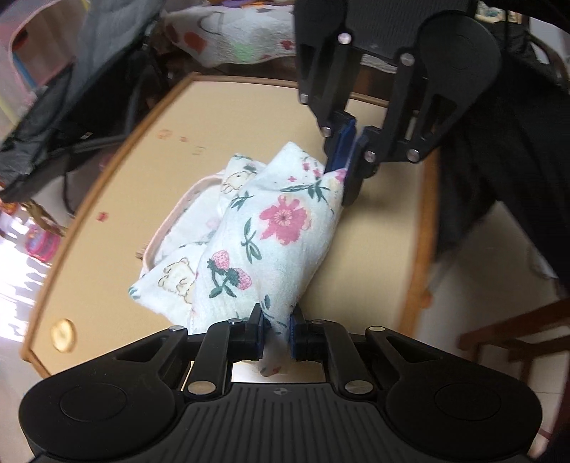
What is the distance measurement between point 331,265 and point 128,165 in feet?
0.908

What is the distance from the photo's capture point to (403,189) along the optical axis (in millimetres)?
242

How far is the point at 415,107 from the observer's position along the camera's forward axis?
11.2 centimetres

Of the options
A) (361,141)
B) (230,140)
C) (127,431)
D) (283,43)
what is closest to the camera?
(127,431)

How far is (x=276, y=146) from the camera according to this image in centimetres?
28.0

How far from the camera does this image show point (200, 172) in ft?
0.896

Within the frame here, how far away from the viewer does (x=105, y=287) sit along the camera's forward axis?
0.739 feet

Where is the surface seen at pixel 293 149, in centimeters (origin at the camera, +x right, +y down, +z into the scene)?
(0.9, -7.3, 19.1)

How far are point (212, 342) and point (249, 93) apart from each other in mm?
348

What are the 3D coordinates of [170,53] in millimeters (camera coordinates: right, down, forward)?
(-483, -840, 857)

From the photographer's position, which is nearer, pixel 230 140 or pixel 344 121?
pixel 344 121

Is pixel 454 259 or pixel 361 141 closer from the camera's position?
pixel 361 141

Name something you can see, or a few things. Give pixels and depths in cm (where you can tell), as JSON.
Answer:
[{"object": "tan table", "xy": [221, 118], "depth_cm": 31.0}, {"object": "dark folding chair", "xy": [64, 107]}]

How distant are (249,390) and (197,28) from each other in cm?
114.9

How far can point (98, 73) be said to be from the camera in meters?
0.415

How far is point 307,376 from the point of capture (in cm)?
18.1

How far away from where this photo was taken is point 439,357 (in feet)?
0.228

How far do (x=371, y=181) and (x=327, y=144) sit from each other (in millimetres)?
104
